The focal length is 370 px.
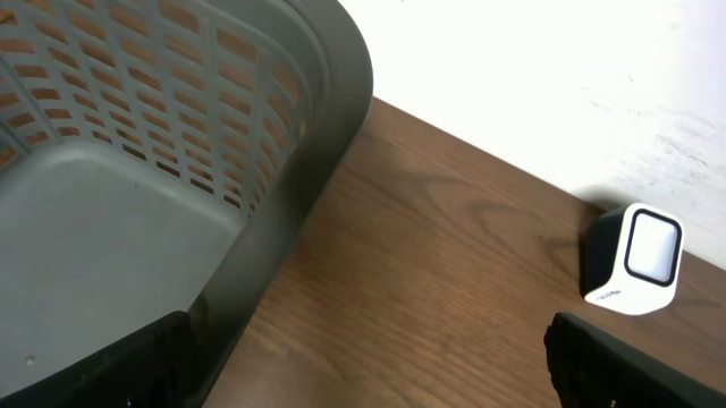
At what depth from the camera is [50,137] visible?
0.345m

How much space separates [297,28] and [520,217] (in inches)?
16.80

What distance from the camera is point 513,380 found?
1.338ft

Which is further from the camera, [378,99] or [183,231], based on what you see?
[378,99]

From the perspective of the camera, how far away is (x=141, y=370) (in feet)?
0.253

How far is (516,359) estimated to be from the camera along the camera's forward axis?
0.419m

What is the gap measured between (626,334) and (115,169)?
63.4cm

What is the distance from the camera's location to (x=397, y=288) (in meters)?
0.417

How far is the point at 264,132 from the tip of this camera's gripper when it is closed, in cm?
17.9

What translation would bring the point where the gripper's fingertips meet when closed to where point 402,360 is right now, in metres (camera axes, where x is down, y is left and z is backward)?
(0.131, -0.039, -0.291)

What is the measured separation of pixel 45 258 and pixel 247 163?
8.78 inches

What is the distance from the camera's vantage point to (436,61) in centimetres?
44.5

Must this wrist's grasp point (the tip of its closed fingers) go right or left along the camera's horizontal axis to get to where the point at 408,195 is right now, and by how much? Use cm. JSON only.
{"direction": "right", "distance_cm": 5.6}

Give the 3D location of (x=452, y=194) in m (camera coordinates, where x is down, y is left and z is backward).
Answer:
(-0.014, -0.114, -0.490)

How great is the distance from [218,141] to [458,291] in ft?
1.020

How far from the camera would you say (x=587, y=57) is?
37.7cm

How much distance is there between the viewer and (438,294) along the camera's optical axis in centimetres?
42.7

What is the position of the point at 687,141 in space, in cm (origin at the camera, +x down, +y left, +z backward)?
(-7.2, -36.7, -41.5)

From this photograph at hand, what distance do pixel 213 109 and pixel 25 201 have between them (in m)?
0.246

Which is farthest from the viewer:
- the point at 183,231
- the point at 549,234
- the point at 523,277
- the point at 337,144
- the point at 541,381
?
the point at 549,234

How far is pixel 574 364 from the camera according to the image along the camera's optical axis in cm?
8.0

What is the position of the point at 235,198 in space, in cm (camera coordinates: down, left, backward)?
(-0.6, 12.6, -35.4)

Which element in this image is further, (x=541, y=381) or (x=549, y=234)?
(x=549, y=234)

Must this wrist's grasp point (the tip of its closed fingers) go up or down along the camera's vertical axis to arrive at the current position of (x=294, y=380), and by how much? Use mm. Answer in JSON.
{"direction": "down", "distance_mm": 136}

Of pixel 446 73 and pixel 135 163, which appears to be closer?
pixel 135 163

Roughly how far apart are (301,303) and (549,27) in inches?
14.86

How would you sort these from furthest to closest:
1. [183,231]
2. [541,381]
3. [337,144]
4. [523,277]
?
[523,277]
[541,381]
[183,231]
[337,144]
